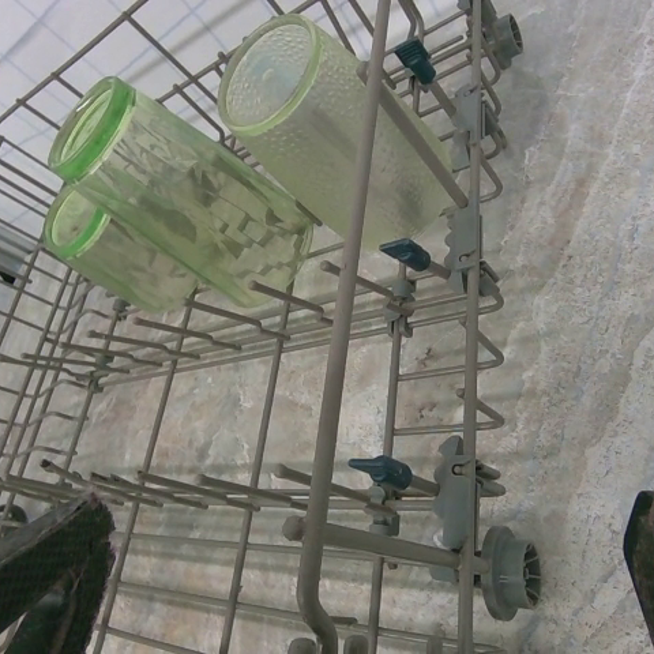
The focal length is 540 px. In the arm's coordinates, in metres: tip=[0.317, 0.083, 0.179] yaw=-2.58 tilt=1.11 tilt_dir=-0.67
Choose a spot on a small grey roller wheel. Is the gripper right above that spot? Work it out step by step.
Small grey roller wheel: at (511, 582)
Where the gripper would land: (601, 594)
Error right in the picture: about -0.026 m
Error up in the picture: about 0.003 m
Picture right, in the arm's axes = (cos(yaw), sin(yaw)) = (cos(-2.58), sin(-2.58)) = (-0.846, -0.533)
Picture up, in the arm's axes = (-sin(yaw), cos(yaw)) = (0.533, -0.846)
Move = error right * picture right + error up * picture up = -0.026 * (-0.846, -0.533) + 0.003 * (0.533, -0.846) = (0.024, 0.011) m
New position = tip + move = (0.317, 0.083) + (0.024, 0.011) = (0.341, 0.094) m
Distance to move = sqrt(0.024^2 + 0.011^2) = 0.026 m
Lined up (within 0.02 m)? 0.026 >= 0.02, so no
